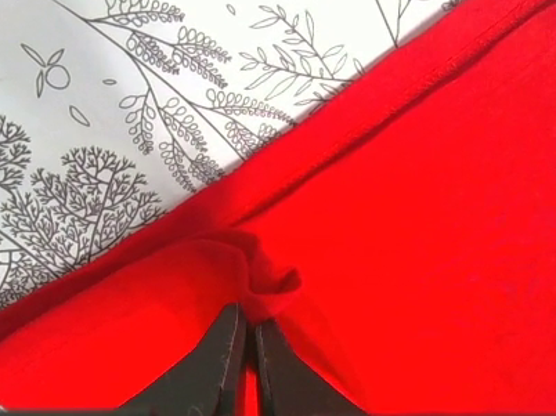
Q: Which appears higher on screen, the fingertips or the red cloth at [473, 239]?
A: The red cloth at [473, 239] is higher in the image.
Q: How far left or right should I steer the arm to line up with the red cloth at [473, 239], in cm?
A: Relative to the jaws, the side-to-side position of the red cloth at [473, 239] is 8.2 cm to the right.
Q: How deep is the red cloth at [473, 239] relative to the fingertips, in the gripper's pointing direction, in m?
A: In the gripper's forward direction, the gap from the tips to the red cloth at [473, 239] measures 0.049 m.
